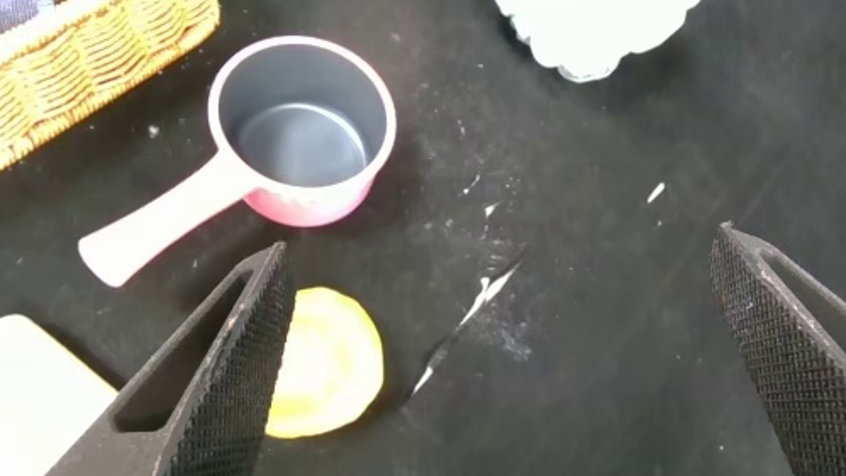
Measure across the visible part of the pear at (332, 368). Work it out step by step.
Actual size: about 6.2 cm
Endpoints: (317, 434), (349, 297)
Size in pixels = sqrt((349 - 317)^2 + (434 - 297)^2) = 141 px
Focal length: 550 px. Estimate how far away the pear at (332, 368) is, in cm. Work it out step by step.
Distance = focal length * actual size / size in pixels = 550 * 6.2 / 141 = 24.2 cm
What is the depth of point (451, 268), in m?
0.325
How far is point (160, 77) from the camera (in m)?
0.305
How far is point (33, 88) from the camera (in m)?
0.249
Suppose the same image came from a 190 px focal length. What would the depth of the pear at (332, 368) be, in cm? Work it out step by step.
Distance = focal length * actual size / size in pixels = 190 * 6.2 / 141 = 8.4 cm
